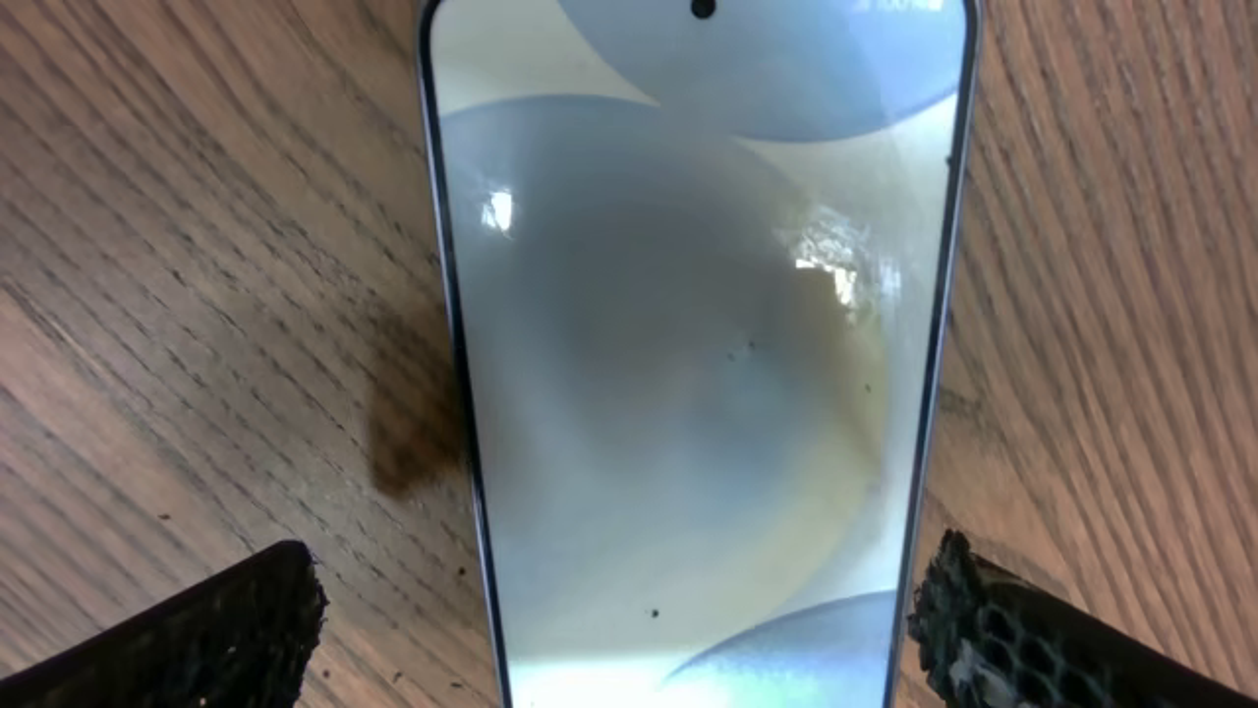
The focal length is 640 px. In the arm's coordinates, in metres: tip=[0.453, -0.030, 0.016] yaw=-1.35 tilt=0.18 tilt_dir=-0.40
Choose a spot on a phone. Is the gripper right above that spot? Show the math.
Phone: pixel (696, 154)
Where the gripper would land: (616, 528)
Error right in the image ≈ 0.012 m
Error up in the image ≈ 0.061 m
Image right, in the arm's axes = (cos(yaw), sin(yaw)) = (cos(-1.35), sin(-1.35)) = (0.219, -0.976)
Image up, in the arm's axes = (-sin(yaw), cos(yaw)) = (0.976, 0.219)
Move = error right * image right + error up * image up = 0.012 * (0.219, -0.976) + 0.061 * (0.976, 0.219) = (0.062, 0.002) m
Target = tip + move = (0.453, -0.030) + (0.062, 0.002) = (0.515, -0.028) m
Distance to move = sqrt(0.062^2 + 0.002^2) = 0.062 m
Lined up (within 0.02 m)? 0.062 >= 0.02, so no
